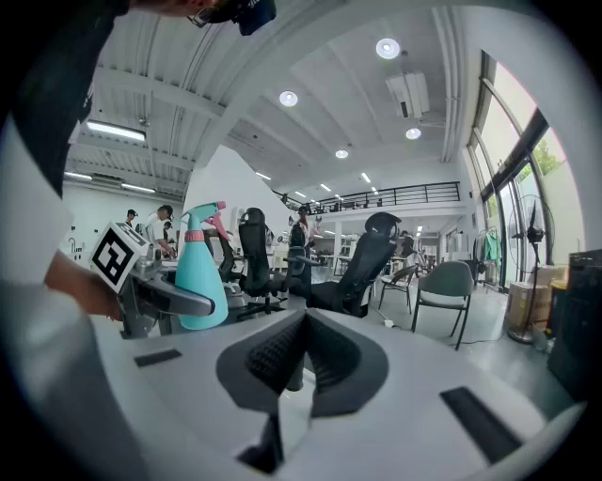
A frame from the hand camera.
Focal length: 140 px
When you look at this picture and think about how far things are from the camera, which would you say is nearer, the spot at pixel (340, 153) or the spot at pixel (229, 125)?
spot at pixel (229, 125)

Which is closest to the camera between the bottle seen at (202, 277) and the spot at pixel (370, 259)?
bottle seen at (202, 277)

Estimate the distance that separates the spot at pixel (219, 299) and the spot at pixel (367, 271). In metres, please. Digits only.
1.00

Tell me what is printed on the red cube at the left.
The cube is white, with a black-and-white square marker.

Estimate depth: the spot at pixel (254, 316). In metres, please. Digits only.
1.48

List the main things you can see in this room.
There are a spray bottle, a cube with a marker on it, several chairs, a standing fan, cardboard boxes, ceiling lights, large windows and a few people.

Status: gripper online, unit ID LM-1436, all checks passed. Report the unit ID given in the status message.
The unit ID is LM-1436.

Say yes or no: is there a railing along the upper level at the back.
Yes, a dark railing.

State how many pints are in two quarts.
Four pints.

